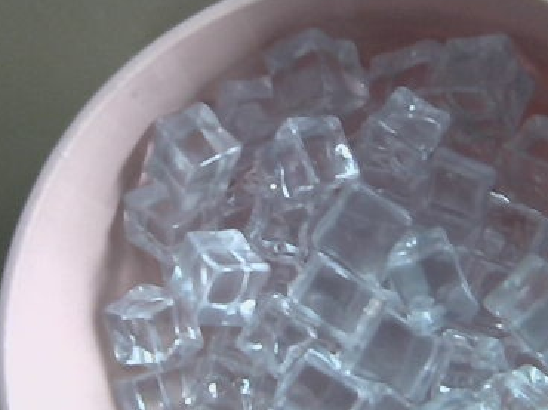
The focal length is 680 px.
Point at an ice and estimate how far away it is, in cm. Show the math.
Pixel: (153, 332)
Edge pixels: (136, 285), (165, 366)
Size in the image = sqrt((165 - 136)^2 + (366 - 285)^2) = 86 px
Real size: about 2.8 cm
Distance from the camera = focal length * real size / size in the image = 680 * 2.8 / 86 = 22.1 cm
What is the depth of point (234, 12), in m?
0.167
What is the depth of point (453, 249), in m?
0.210
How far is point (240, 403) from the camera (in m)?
0.218
